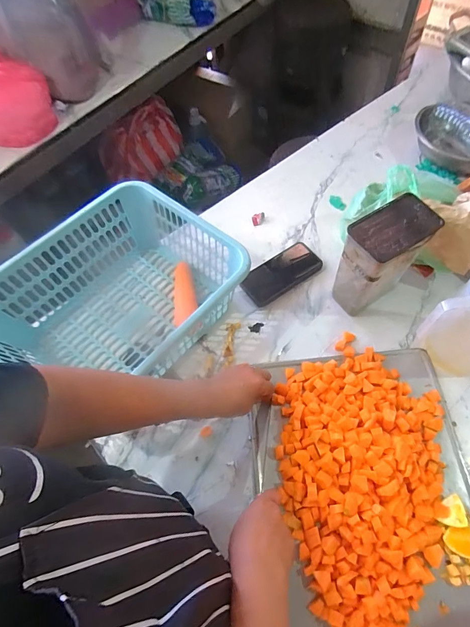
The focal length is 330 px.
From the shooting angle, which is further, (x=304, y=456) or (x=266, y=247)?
(x=266, y=247)

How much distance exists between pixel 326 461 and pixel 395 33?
1.932m

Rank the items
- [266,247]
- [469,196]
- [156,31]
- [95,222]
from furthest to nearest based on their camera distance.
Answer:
[156,31], [266,247], [95,222], [469,196]

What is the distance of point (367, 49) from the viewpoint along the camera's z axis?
1.563m

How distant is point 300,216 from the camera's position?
2.496ft

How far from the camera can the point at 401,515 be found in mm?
426

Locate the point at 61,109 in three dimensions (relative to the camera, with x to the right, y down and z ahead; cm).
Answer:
(-47.6, -56.5, 106.4)

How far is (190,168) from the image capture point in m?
1.534

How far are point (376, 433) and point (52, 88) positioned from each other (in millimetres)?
1252

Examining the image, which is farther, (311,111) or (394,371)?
(311,111)

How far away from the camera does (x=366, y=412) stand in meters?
0.499

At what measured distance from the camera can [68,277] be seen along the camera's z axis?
675 mm

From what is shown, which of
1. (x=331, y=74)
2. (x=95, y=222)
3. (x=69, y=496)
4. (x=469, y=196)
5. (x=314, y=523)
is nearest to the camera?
(x=69, y=496)

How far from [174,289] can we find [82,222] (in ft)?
0.643

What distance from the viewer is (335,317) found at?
62.4 centimetres

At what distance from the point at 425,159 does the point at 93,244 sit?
2.662ft

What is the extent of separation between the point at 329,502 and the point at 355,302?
337 mm

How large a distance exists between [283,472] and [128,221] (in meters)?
0.550

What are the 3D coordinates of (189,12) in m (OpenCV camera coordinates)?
(-0.143, -1.034, 1.287)

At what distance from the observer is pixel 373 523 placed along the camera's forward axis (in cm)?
41.6

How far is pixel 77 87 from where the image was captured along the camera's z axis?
108.1 cm

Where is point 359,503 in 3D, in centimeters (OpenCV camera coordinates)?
(17.8, 27.0, 43.2)

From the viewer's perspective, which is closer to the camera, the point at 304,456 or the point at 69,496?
the point at 69,496
